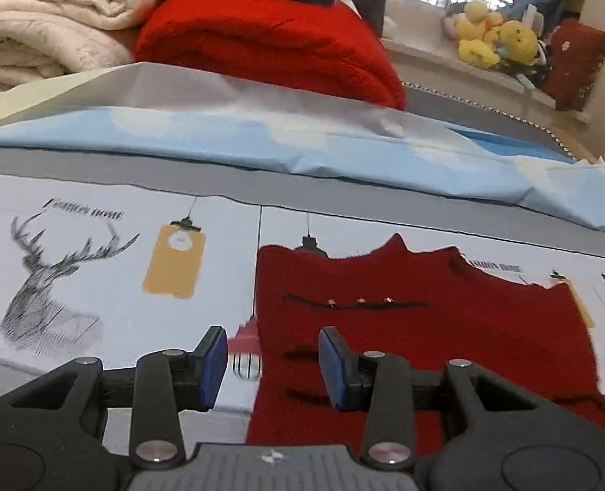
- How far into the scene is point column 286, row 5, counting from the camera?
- around 68.3 cm
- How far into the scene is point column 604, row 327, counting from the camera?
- around 51.0 cm
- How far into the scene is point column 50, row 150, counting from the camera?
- around 57.4 cm
